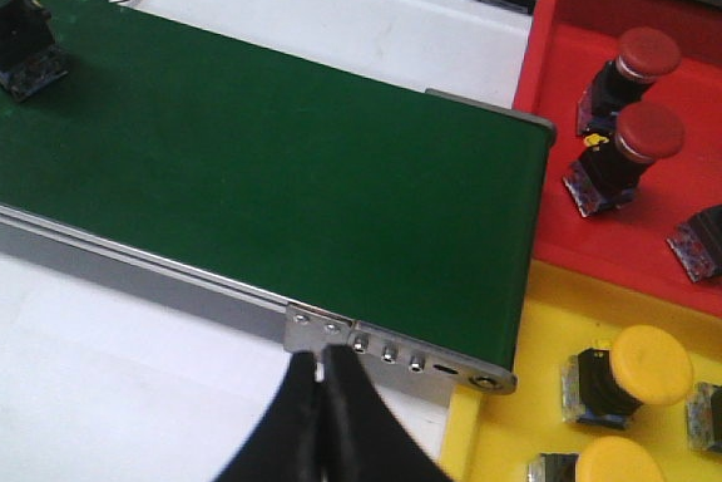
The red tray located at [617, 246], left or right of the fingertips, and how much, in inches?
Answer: Approximately 7.4 in right.
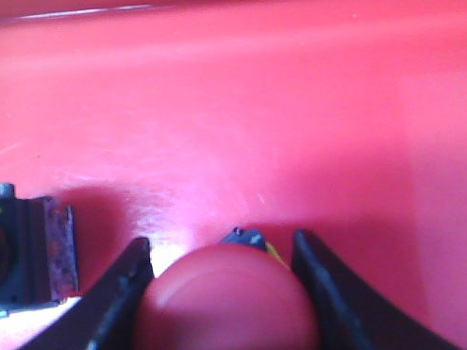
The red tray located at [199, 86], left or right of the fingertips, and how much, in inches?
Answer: Approximately 0.4 in left.
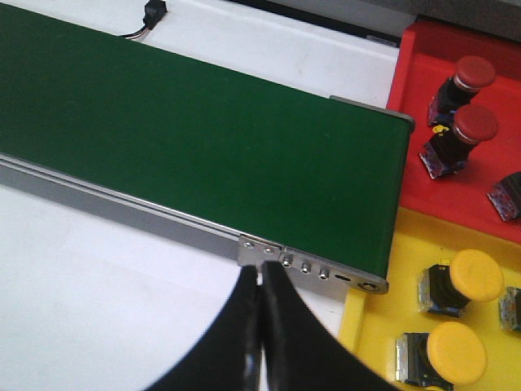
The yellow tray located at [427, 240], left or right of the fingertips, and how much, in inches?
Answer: Approximately 6.0 in right.
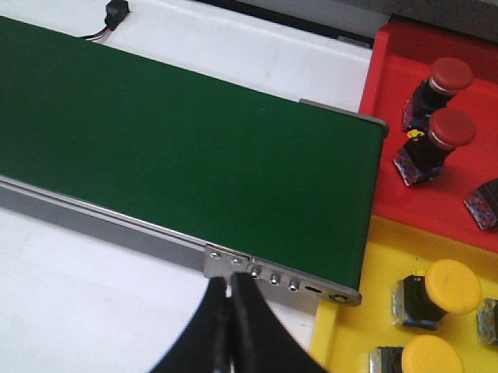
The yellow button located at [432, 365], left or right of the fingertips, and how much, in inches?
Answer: Approximately 4.8 in right.
